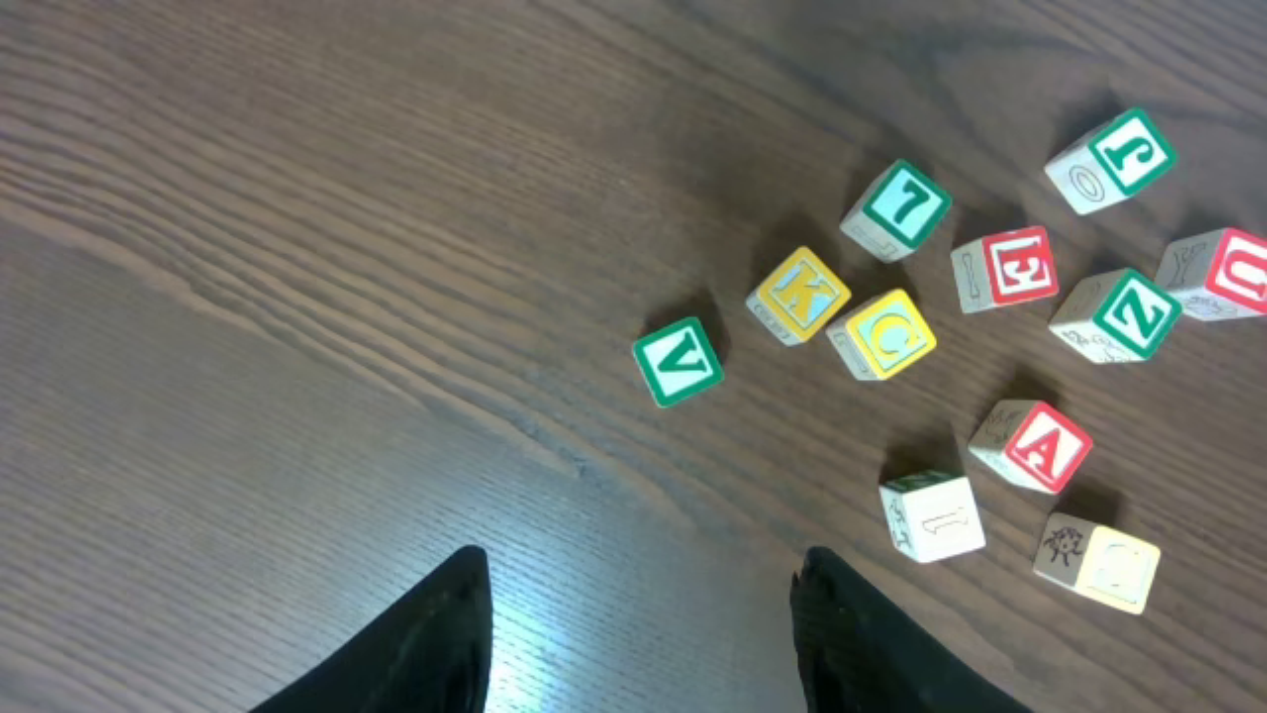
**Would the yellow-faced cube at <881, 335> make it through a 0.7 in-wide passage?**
Nope

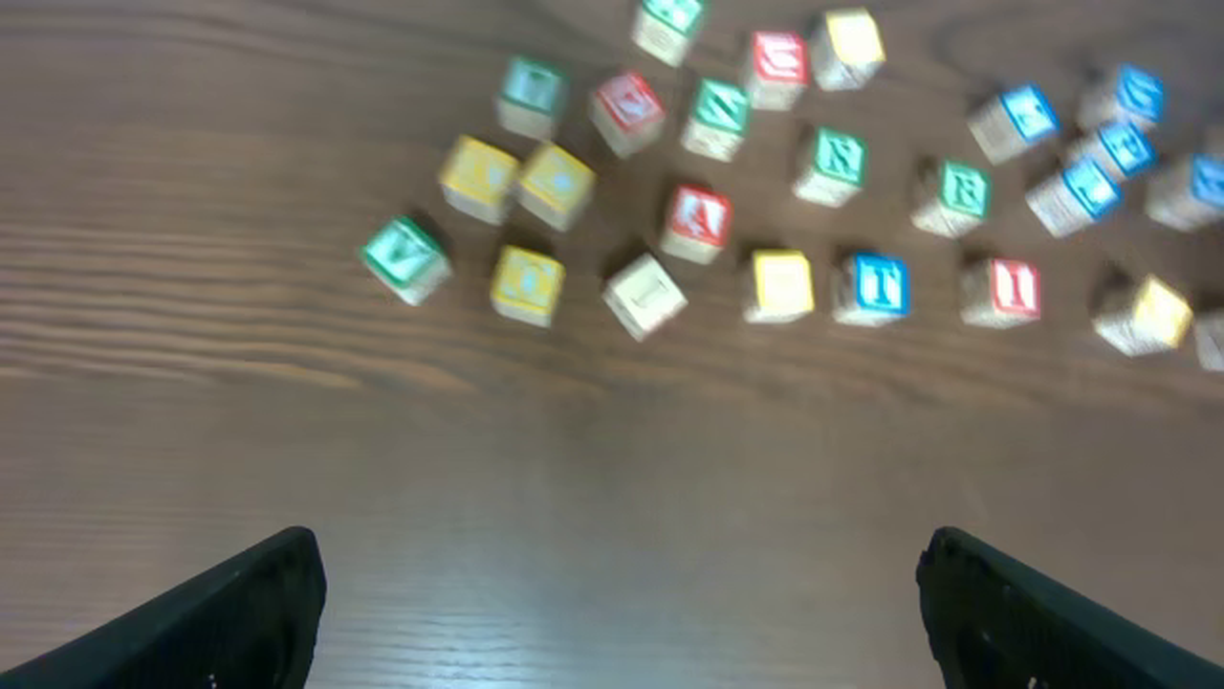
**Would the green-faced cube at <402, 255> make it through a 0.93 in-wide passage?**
Nope

